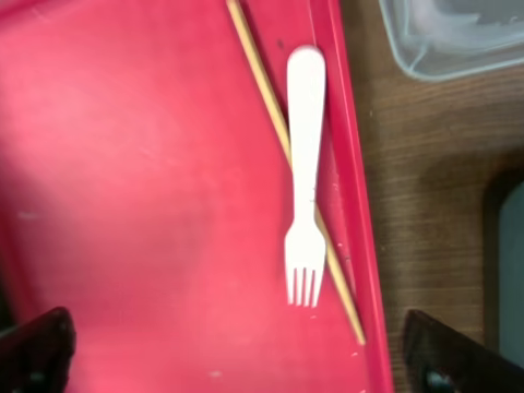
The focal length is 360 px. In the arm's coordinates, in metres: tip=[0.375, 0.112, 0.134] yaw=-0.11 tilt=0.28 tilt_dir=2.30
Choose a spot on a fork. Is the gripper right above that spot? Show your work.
Fork: at (304, 174)
Spot straight below the gripper: (284, 195)
Error right in the picture ≈ 0.012 m
Error up in the picture ≈ 0.016 m
Picture right, in the arm's axes = (cos(yaw), sin(yaw)) = (cos(-0.11), sin(-0.11)) = (0.994, -0.110)
Picture up, in the arm's axes = (-sin(yaw), cos(yaw)) = (0.110, 0.994)
Move = error right × picture right + error up × picture up = 0.012 × (0.994, -0.110) + 0.016 × (0.110, 0.994) = (0.014, 0.015) m
Goal = tip + move = (0.375, 0.112) + (0.014, 0.015) = (0.389, 0.127) m
Length of the move = √(0.014² + 0.015²) = 0.021 m
Lined up (within 0.02 m)? 0.021 ≥ 0.02, so no
